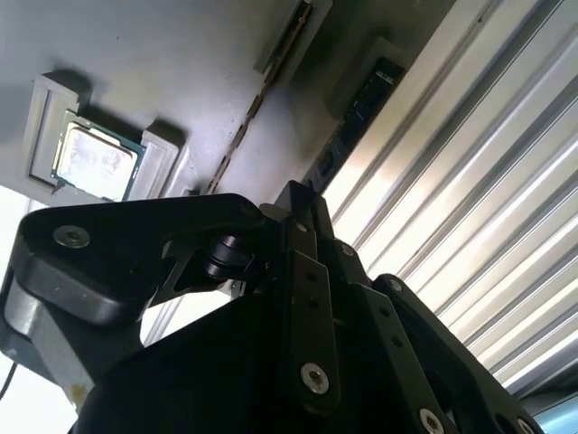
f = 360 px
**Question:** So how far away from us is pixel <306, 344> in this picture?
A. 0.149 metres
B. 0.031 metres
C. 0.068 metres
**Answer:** C

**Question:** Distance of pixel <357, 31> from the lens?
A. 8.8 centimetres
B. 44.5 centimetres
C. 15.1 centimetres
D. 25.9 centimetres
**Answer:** C

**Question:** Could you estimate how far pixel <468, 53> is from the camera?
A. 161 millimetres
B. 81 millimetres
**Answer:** A

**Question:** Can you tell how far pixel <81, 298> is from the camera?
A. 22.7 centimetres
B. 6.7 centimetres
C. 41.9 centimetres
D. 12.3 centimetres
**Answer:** B

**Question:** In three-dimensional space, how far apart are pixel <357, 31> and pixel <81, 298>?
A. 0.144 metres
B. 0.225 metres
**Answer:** A

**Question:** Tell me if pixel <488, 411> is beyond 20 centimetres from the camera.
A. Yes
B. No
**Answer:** B

